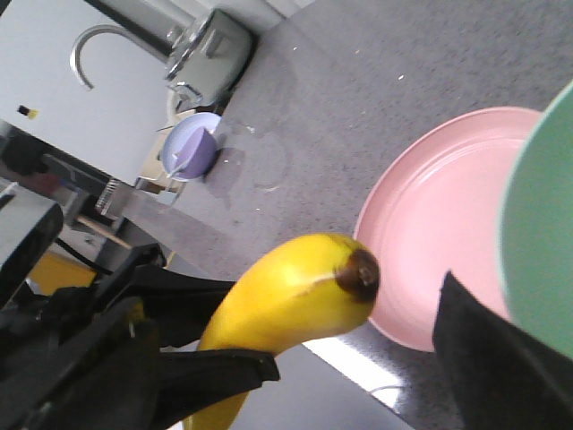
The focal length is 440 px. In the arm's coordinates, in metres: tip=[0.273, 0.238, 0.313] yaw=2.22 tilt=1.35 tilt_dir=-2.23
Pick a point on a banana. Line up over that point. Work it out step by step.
Banana: pixel (309, 290)
Going straight down, the gripper lands: below the image
Error right in the image ≈ -0.013 m
Error up in the image ≈ 0.030 m
Image right, in the arm's axes = (cos(yaw), sin(yaw)) = (cos(2.22), sin(2.22)) = (-0.605, 0.797)
Image up, in the arm's axes = (-sin(yaw), cos(yaw)) = (-0.797, -0.605)
Move = error right × image right + error up × image up = -0.013 × (-0.605, 0.797) + 0.030 × (-0.797, -0.605) = (-0.016, -0.029) m
Goal = tip + move = (0.273, 0.238) + (-0.016, -0.029) = (0.257, 0.209) m
Length of the move = √((-0.016)² + (-0.029)²) = 0.033 m
Lined up to begin with (within 0.02 m)? 0.033 ≥ 0.02, so no
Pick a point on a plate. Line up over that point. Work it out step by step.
Plate: pixel (428, 214)
Going straight down, the gripper lands: below the image
Error right in the image ≈ -0.038 m
Error up in the image ≈ 0.217 m
Image right, in the arm's axes = (cos(yaw), sin(yaw)) = (cos(2.22), sin(2.22)) = (-0.605, 0.797)
Image up, in the arm's axes = (-sin(yaw), cos(yaw)) = (-0.797, -0.605)
Move = error right × image right + error up × image up = -0.038 × (-0.605, 0.797) + 0.217 × (-0.797, -0.605) = (-0.150, -0.162) m
Goal = tip + move = (0.273, 0.238) + (-0.150, -0.162) = (0.123, 0.076) m
Length of the move = √((-0.150)² + (-0.162)²) = 0.221 m
Lined up to begin with (within 0.02 m)? 0.221 ≥ 0.02, so no
